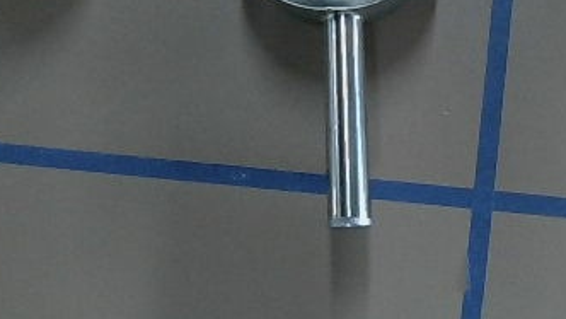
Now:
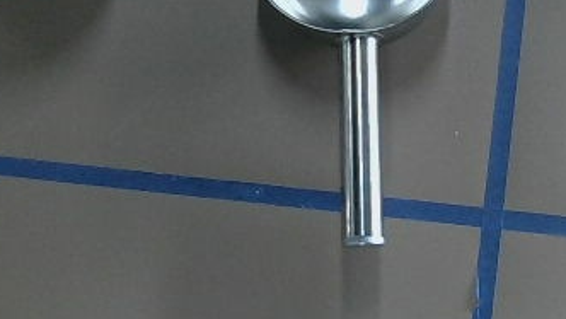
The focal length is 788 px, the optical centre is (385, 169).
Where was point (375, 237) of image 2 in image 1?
[362, 219]
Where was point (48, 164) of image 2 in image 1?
[30, 149]
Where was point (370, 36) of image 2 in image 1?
[356, 14]
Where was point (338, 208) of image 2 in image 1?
[325, 191]
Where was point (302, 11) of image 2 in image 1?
out of view
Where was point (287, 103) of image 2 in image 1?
[272, 84]
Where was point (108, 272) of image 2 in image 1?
[92, 258]
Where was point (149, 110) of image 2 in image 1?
[132, 93]
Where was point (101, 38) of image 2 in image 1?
[82, 20]
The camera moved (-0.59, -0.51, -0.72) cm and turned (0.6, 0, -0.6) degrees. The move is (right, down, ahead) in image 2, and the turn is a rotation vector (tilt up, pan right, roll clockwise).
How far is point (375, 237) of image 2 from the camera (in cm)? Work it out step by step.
In image 1: (362, 219)
Lens distortion: small
Without the rotation = (362, 219) rotated by (-0.6, 0, 0.6) degrees = (361, 227)
Shift in x = 361 - 375 = -14 px
Pixels from centre = 361 - 385 = -24 px
Depth = (focal length · move right - pixels from centre · move ahead) / shift = (788 · (-0.59) - (-24) · (-0.72)) / (-14) = (-464.92 - 17.28) / (-14) = -482.2 / (-14) = 34.4 cm
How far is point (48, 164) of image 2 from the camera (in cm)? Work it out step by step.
In image 1: (30, 149)
Lens distortion: small
Without the rotation = (30, 149) rotated by (-0.6, 0, 0.6) degrees = (30, 154)
Shift in x = 30 - 48 = -18 px
Pixels from centre = 30 - 385 = -355 px
Depth = (focal length · move right - pixels from centre · move ahead) / shift = (788 · (-0.59) - (-355) · (-0.72)) / (-18) = (-464.92 - 255.6) / (-18) = -720.52 / (-18) = 40.0 cm
